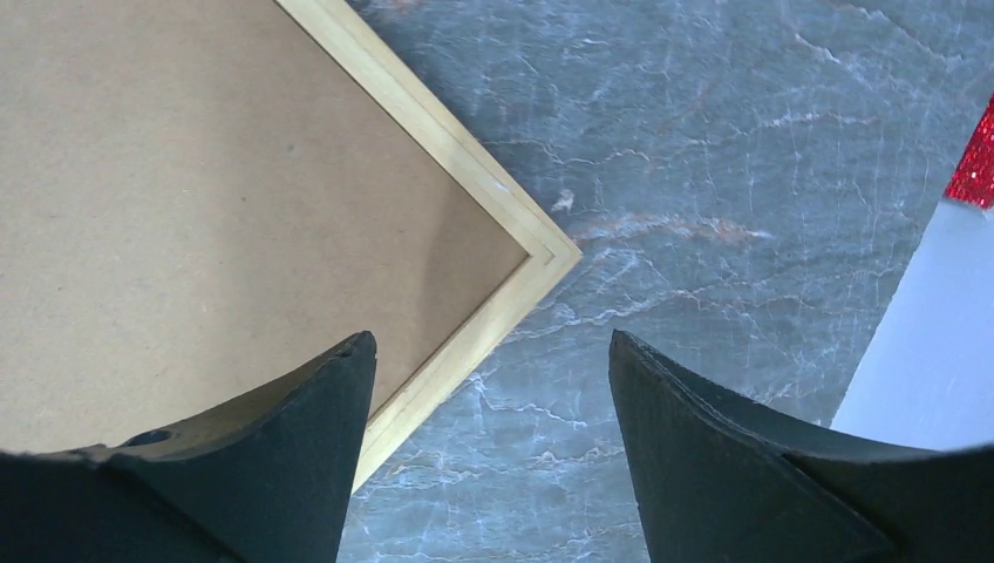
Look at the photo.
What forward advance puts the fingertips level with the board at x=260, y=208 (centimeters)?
Along where the gripper points, the separation between its tips and the board at x=260, y=208 is 5.0cm.
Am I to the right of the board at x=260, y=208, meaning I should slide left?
yes
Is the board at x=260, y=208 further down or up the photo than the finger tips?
In the photo, the board at x=260, y=208 appears further up.
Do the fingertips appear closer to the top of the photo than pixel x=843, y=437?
Yes.
